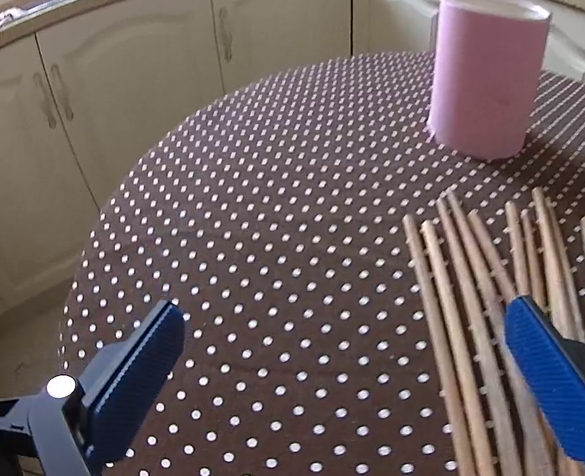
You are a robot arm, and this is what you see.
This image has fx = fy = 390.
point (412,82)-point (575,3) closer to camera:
Point (412,82)
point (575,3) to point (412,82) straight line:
18.8 inches
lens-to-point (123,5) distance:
27.5 inches
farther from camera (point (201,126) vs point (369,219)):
Point (201,126)
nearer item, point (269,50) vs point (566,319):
Point (566,319)
